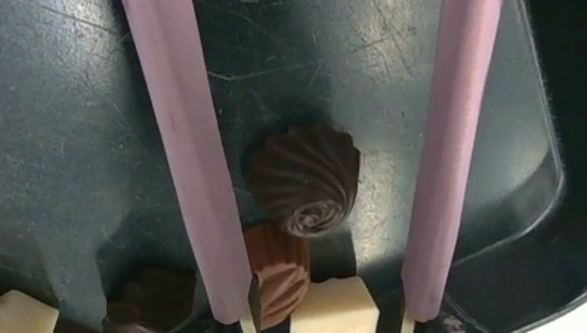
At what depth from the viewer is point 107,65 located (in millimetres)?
142

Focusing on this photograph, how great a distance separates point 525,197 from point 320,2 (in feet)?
0.311

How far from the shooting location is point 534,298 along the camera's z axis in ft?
0.641

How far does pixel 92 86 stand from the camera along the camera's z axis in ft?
0.474

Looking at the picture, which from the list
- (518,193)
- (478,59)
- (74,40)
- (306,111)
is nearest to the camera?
(478,59)

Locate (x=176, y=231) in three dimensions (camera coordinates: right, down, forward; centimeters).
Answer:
(-3.2, 1.8, 17.7)

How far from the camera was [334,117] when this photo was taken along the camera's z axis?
160mm

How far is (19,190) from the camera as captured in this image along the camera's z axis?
16.0 cm

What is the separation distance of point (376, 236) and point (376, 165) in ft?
0.095

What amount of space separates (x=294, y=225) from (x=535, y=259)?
8.8cm

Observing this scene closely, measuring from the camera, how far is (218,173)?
95mm

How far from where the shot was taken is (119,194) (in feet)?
0.543

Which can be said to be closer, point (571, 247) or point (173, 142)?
point (173, 142)

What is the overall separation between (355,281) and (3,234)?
3.90 inches

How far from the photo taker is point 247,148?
0.162 metres

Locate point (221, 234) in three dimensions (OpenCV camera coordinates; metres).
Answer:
(-0.011, 0.011, 0.099)

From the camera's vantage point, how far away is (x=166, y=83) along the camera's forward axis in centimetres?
8.8

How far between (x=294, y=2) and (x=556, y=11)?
5.8 centimetres

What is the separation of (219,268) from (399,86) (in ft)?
0.247

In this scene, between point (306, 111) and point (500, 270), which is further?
point (500, 270)

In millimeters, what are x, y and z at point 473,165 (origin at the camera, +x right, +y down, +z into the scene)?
(52, 0, 179)

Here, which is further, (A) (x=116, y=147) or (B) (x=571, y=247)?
(B) (x=571, y=247)

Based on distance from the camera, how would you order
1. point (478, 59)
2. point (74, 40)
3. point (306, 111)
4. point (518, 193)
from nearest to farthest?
point (478, 59) → point (74, 40) → point (306, 111) → point (518, 193)
